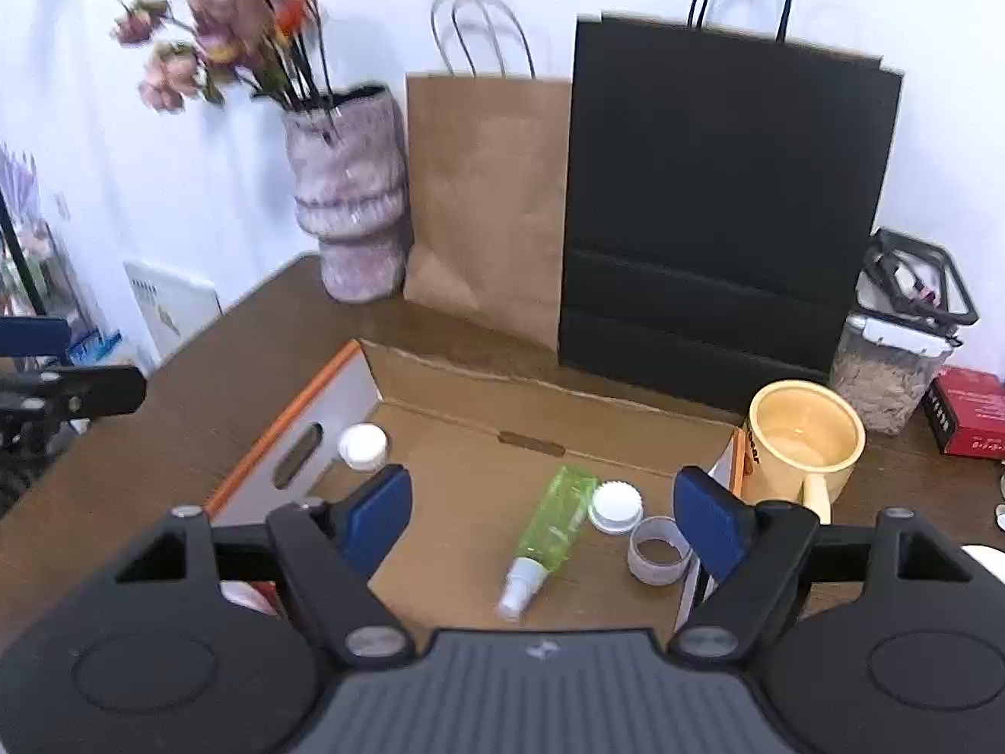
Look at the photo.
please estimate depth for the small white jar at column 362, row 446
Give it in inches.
~17.8 inches
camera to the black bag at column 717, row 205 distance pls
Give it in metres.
~0.424 metres
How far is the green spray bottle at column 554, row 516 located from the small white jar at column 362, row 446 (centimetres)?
~17.4 centimetres
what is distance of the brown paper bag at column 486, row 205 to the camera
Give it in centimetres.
~55.6 centimetres
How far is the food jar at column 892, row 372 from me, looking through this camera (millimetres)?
~439 millimetres
